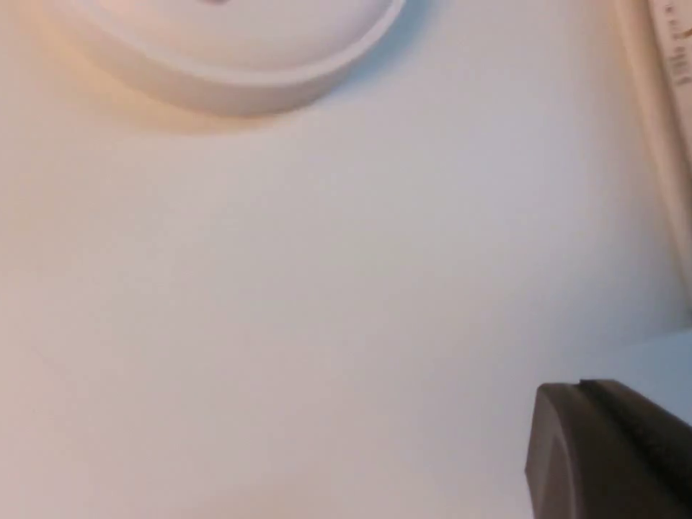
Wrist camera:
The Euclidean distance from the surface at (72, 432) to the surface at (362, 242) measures 10.7 cm.
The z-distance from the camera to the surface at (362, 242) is 22.2 cm.
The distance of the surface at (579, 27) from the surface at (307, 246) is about 15.1 cm.
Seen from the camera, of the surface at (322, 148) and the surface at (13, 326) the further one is the surface at (322, 148).
